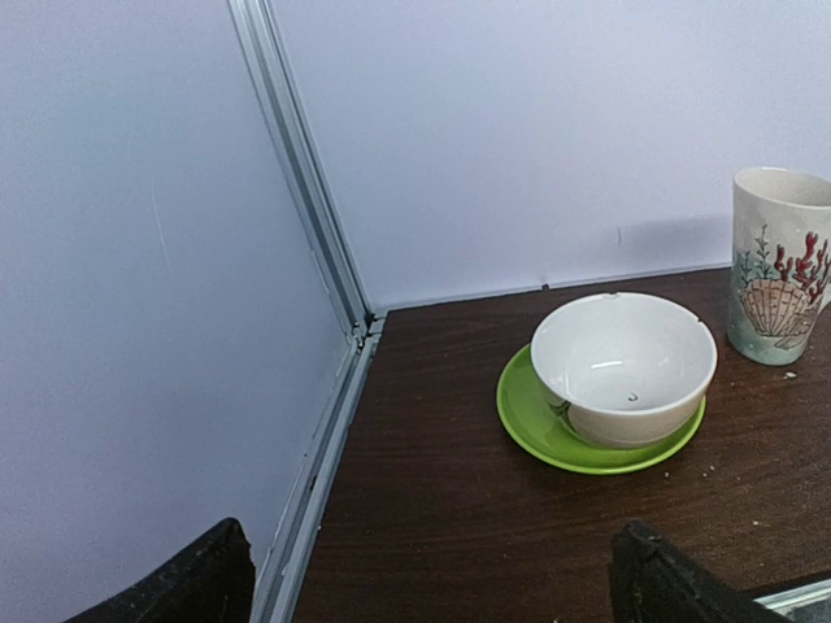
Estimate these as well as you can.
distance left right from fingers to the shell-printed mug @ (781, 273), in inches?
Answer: 9.5 to the right
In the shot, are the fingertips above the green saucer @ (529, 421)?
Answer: no
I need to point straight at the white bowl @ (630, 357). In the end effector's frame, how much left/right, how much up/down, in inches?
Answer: 5.7 to the right and 2.1 down
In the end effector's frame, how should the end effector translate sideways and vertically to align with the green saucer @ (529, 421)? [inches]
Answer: 2.7 to the right and 3.7 down
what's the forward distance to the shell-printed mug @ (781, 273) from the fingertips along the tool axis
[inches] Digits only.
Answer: 6.5
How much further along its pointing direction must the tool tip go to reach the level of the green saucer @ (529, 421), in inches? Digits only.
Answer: 6.9
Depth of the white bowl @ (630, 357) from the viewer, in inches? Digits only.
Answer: 11.4
